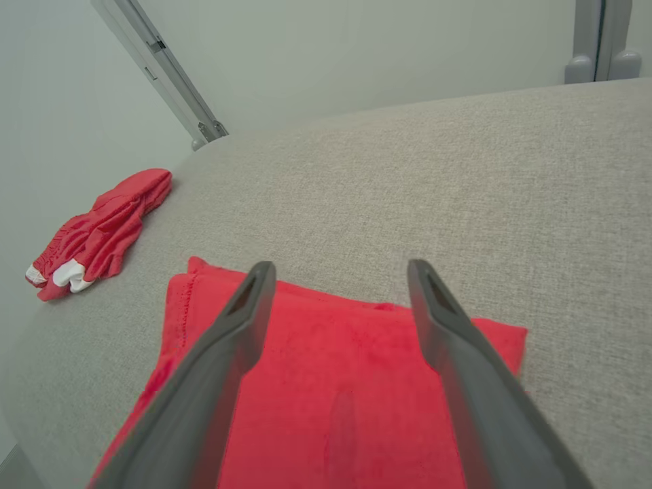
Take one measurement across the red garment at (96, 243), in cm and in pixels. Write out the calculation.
Actual span ≈ 23.7 cm
Opposite edges: (41, 288), (170, 185)
Span in pixels = √((170 − 41)² + (288 − 185)²) = 165 px
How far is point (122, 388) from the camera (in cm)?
27.5
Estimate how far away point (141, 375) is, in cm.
27.2
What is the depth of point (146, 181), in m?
0.470
